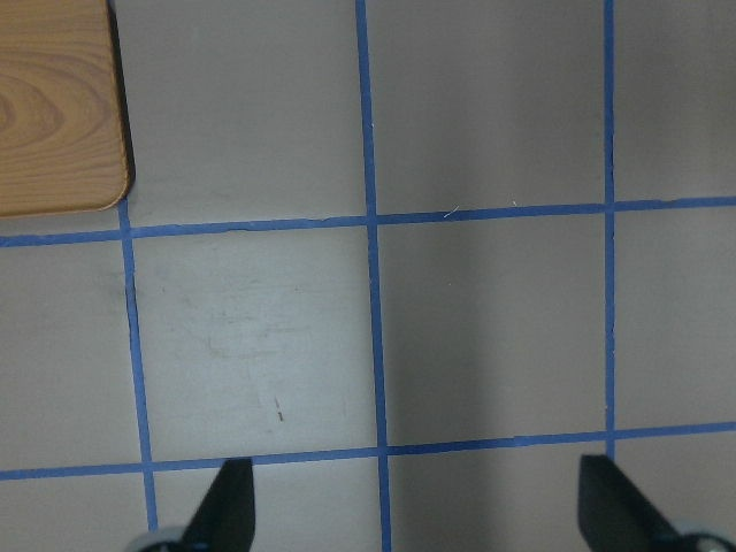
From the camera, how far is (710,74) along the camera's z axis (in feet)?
1.74

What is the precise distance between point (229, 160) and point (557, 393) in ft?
1.34

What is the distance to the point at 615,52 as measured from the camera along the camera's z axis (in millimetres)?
524

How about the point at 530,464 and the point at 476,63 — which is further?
the point at 530,464

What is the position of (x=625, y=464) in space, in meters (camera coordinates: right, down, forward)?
(0.268, 0.201, 0.564)

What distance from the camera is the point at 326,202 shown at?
1.726ft

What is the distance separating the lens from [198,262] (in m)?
0.53

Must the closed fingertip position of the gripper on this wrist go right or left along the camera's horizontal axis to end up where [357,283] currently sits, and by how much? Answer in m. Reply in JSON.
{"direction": "left", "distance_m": 0.028}

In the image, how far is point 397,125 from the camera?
1.713 feet

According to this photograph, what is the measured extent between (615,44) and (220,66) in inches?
15.24

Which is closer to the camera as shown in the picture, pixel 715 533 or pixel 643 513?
pixel 643 513

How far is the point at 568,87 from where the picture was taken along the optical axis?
1.723 feet

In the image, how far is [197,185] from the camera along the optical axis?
0.52 m

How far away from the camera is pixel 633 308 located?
54.9 cm

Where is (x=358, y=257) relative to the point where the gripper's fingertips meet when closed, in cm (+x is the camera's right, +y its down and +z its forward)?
(-2.7, -7.7, 37.2)

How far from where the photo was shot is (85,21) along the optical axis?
1.631ft

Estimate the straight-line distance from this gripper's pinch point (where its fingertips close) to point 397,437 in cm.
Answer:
40.6

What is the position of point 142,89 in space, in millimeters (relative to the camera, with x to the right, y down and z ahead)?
(-221, -178, 508)

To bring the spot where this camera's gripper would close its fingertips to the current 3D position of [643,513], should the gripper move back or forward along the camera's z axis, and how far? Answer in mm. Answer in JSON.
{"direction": "back", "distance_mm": 46}

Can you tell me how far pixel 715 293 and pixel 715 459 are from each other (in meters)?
0.18

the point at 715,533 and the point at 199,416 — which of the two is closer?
the point at 199,416

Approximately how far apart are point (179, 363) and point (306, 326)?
0.435ft

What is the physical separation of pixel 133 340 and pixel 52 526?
0.21 meters

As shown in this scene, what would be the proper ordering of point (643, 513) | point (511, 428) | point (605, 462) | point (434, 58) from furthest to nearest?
point (511, 428) > point (434, 58) > point (605, 462) > point (643, 513)

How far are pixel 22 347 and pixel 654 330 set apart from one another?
25.27 inches

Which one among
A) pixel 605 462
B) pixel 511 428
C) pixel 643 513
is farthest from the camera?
pixel 511 428

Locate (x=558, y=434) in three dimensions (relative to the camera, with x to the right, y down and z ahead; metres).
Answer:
(0.194, 0.167, 0.558)
